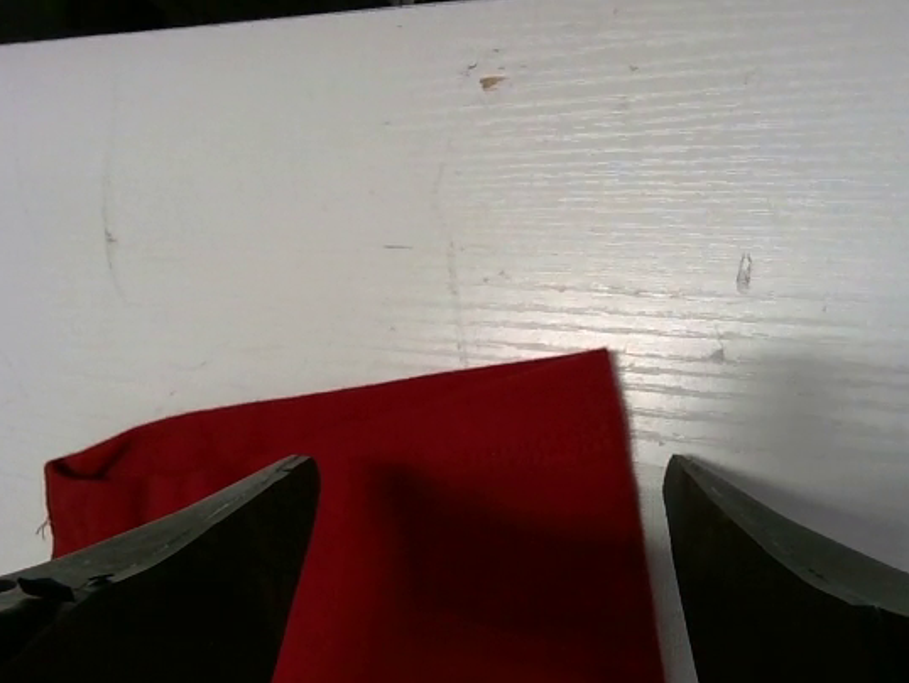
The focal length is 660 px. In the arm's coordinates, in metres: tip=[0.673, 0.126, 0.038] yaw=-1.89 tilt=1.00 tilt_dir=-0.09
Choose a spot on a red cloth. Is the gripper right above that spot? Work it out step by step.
Red cloth: at (470, 653)
Where the gripper would land: (508, 474)
Offset right in the image ≈ -0.011 m
Offset up in the image ≈ -0.044 m
Image right, in the arm's axes = (cos(yaw), sin(yaw)) = (cos(-1.89), sin(-1.89)) = (-0.314, -0.949)
Image up, in the arm's axes = (-sin(yaw), cos(yaw)) = (0.949, -0.314)
Move = offset right × image right + offset up × image up = -0.011 × (-0.314, -0.949) + (-0.044) × (0.949, -0.314) = (-0.038, 0.024) m
Goal = tip + move = (0.673, 0.126) + (-0.038, 0.024) = (0.635, 0.150) m
Distance to move = √((-0.038)² + 0.024²) = 0.045 m
Lined up (within 0.02 m)? 0.045 ≥ 0.02, so no
